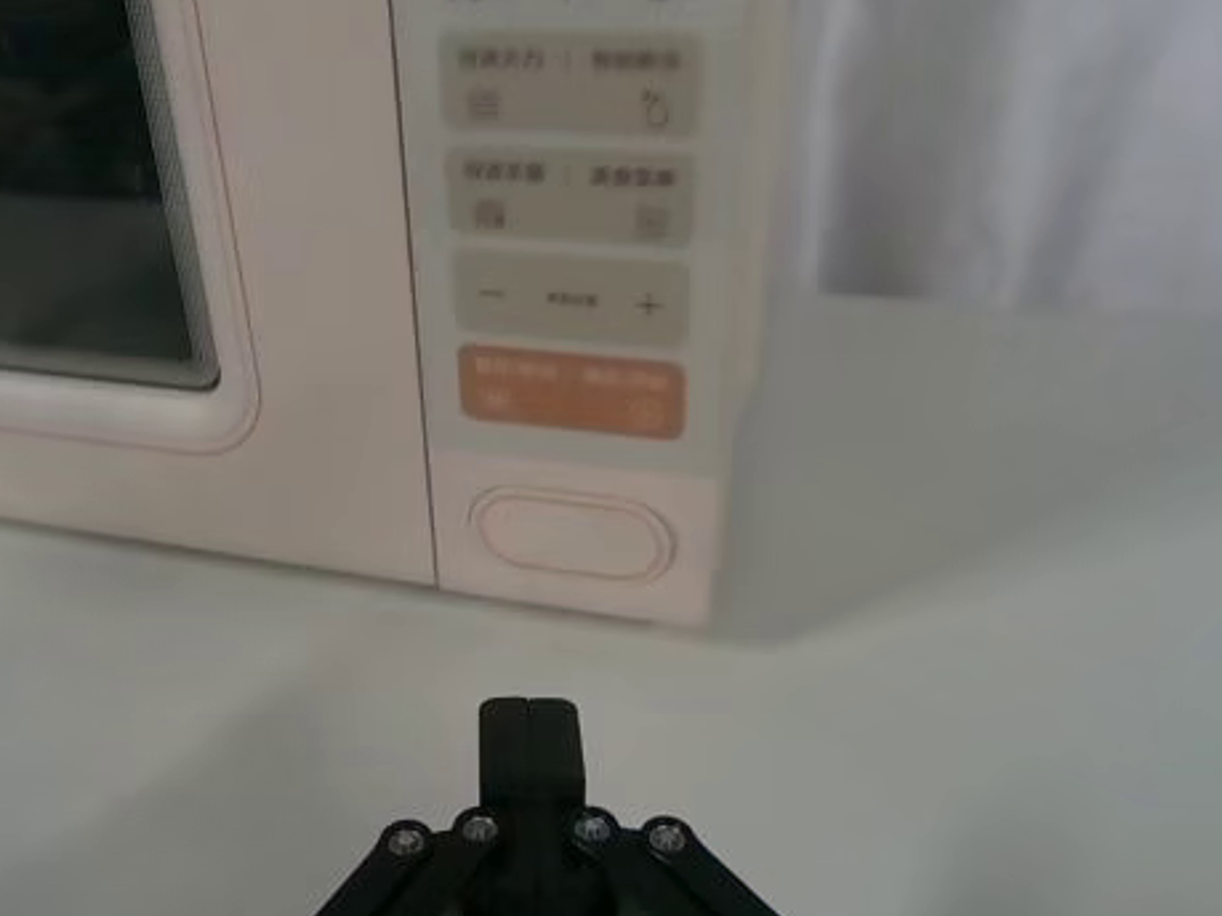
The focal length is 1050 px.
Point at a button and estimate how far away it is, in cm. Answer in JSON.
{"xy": [565, 528], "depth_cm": 29.4}
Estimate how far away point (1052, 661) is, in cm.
30.2
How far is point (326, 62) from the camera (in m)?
0.25
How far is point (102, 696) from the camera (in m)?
0.30
